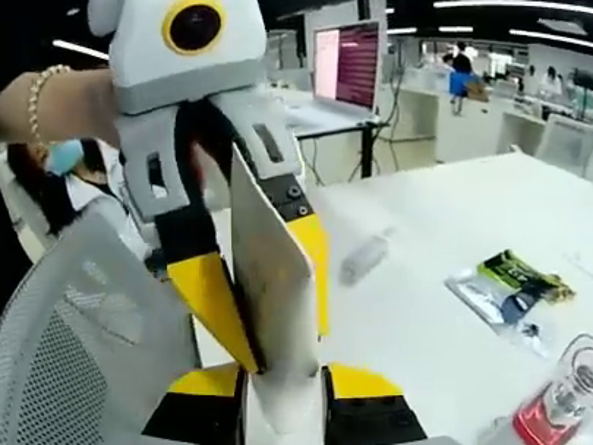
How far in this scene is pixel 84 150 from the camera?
710 mm

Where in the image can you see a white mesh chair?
(66, 356)

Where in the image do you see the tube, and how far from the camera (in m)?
(270, 274), 0.086 m

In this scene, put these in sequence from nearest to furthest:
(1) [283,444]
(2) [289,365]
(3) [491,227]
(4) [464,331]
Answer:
(2) [289,365]
(1) [283,444]
(4) [464,331]
(3) [491,227]

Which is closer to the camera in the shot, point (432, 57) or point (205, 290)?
point (205, 290)

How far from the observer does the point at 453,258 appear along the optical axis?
0.42 m

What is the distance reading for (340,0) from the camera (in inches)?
23.40

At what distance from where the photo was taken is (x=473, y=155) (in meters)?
2.39

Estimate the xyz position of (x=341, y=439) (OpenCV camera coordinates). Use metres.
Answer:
(0.012, 0.055, 0.063)

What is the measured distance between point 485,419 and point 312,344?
247 mm

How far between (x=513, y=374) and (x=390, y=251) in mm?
261

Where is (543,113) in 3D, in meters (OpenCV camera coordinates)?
(2.013, -0.878, 1.793)

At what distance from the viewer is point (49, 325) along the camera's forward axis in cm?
17.0

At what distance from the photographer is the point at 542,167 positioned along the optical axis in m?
0.80

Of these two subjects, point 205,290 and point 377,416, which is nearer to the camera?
point 377,416

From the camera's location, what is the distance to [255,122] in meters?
0.14

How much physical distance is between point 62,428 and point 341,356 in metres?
0.27

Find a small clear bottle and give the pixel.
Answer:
[365,256]

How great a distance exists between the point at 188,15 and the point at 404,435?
0.16 meters

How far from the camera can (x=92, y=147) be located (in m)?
0.74
